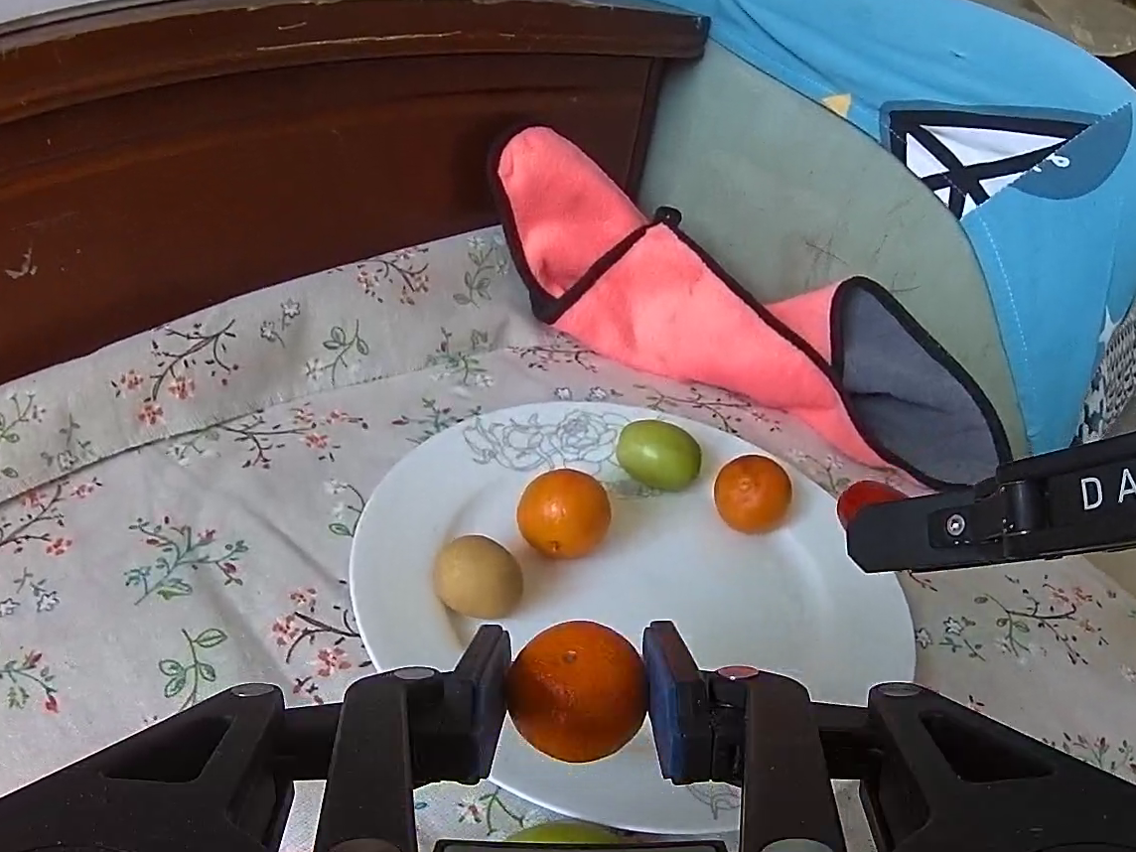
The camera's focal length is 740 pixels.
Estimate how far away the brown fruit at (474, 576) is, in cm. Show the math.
Physical size ~ 2.9 cm
Opposite edges: (432, 576), (522, 576)
Size in the image = 522 - 432 = 90 px
Depth = focal length * physical size / size in the image = 740 * 2.9 / 90 = 23.8 cm
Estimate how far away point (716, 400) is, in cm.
38.7
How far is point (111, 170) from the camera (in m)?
0.248
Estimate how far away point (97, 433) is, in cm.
26.6
